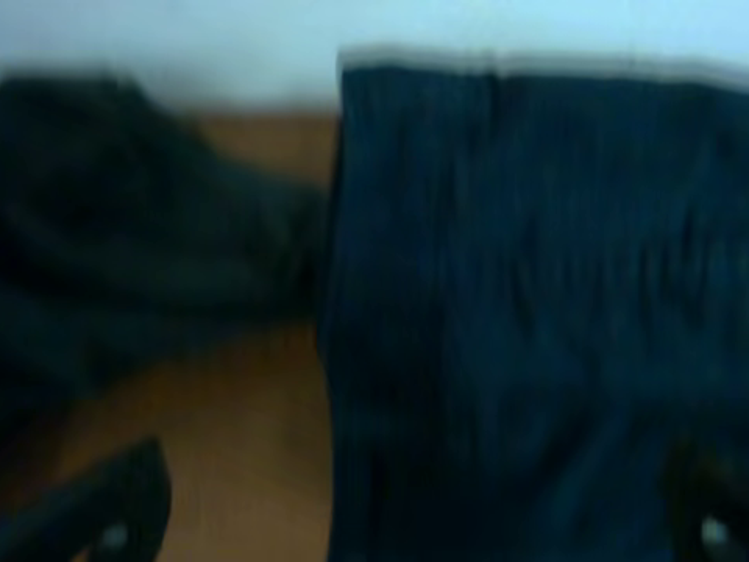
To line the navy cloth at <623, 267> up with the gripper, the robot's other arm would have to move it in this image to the left.
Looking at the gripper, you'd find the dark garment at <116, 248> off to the left in this shot.
